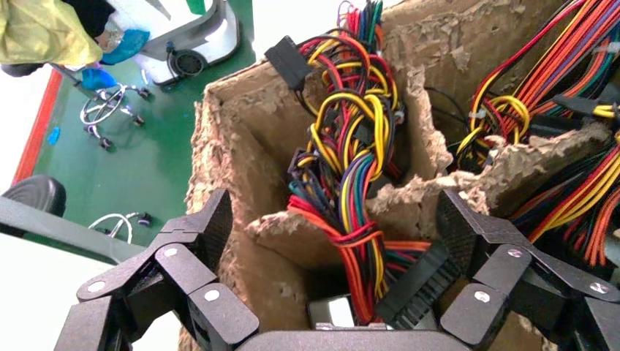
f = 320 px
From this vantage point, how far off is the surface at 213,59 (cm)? approximately 185 cm
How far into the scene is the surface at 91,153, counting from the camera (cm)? approximately 191 cm
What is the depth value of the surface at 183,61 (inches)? approximately 71 in
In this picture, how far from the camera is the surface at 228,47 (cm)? approximately 182 cm
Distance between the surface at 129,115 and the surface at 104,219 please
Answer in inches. approximately 27 in
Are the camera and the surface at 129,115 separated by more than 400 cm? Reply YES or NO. NO
